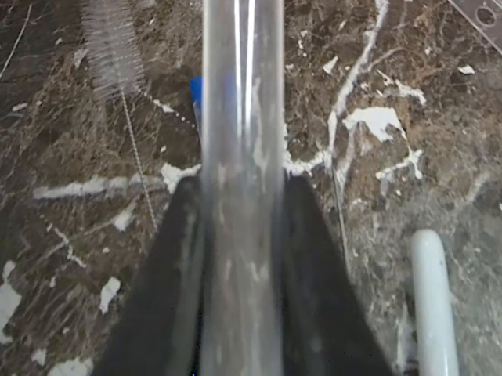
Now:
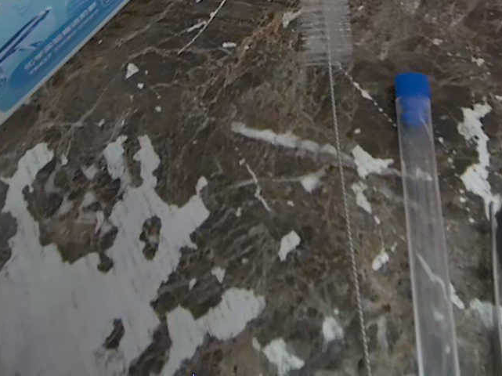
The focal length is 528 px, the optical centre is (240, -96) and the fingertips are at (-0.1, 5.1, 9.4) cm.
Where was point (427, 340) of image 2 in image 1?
[247, 328]
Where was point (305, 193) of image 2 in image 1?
[120, 233]
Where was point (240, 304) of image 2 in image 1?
[67, 373]
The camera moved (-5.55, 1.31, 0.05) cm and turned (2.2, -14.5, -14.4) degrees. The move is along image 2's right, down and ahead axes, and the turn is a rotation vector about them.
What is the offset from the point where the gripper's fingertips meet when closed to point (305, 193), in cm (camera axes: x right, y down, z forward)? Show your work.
Same point in image 1: (120, 233)
Lens distortion: small
With the camera's turn undone = (120, 233) rotated by (-2.2, 14.5, 14.4) degrees = (175, 223)
Disparity in x = 175 − 305 = -130 px
Pixels from centre = 175 − 240 = -65 px
Depth = (focal length × move right − pixels from centre × move ahead) ÷ disparity = (528 × (-5.55) − (-65) × 0.05) ÷ (-130) = (-2930.4 − (-3.25)) ÷ (-130) = -2927.15 ÷ (-130) = 22.5 cm
Right of the camera ≈ 2.8 cm
Down from the camera ≈ 11.5 cm
Offset = (right, down, depth) − fingertips = (2.8, 11.5, 22.5) − (-0.1, 5.1, 9.4) = (2.9, 6.4, 13.1) cm
Between the fingers? no
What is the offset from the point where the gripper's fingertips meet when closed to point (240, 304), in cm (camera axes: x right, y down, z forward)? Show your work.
Same point in image 1: (67, 373)
Lens distortion: small
With the camera's turn undone = (67, 373) rotated by (-2.2, 14.5, 14.4) degrees = (95, 333)
Disparity in x = 95 − 240 = -145 px
Pixels from centre = 95 − 240 = -145 px
Depth = (focal length × move right − pixels from centre × move ahead) ÷ disparity = (528 × (-5.55) − (-145) × 0.05) ÷ (-145) = (-2930.4 − (-7.25)) ÷ (-145) = -2923.15 ÷ (-145) = 20.2 cm
Right of the camera ≈ 0.0 cm
Down from the camera ≈ 14.4 cm
Offset = (right, down, depth) − fingertips = (0.0, 14.4, 20.2) − (-0.1, 5.1, 9.4) = (0.1, 9.3, 10.8) cm
Between the fingers? no
